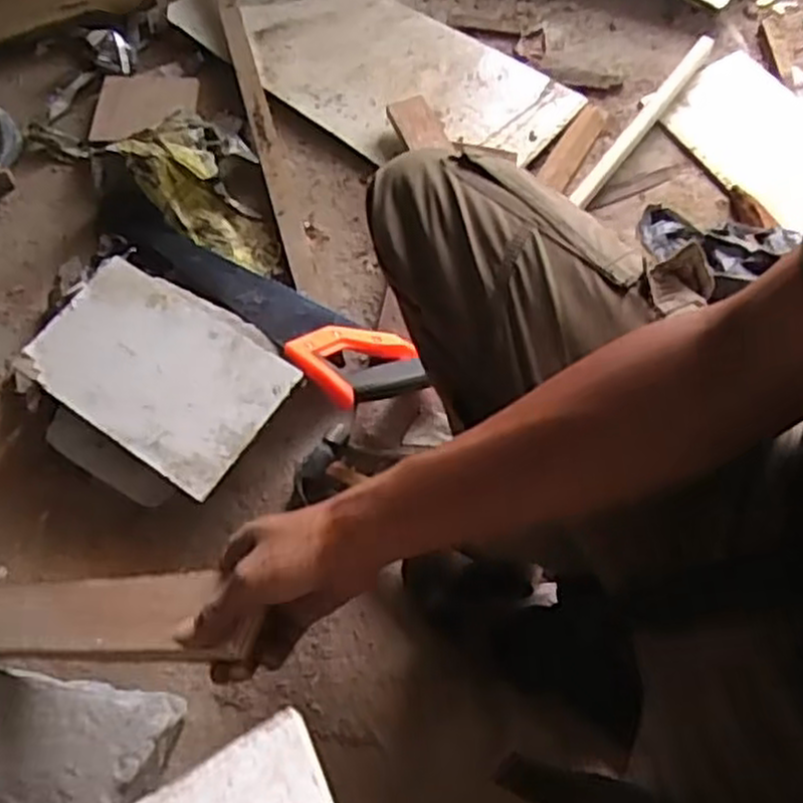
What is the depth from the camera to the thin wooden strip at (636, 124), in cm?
103.9
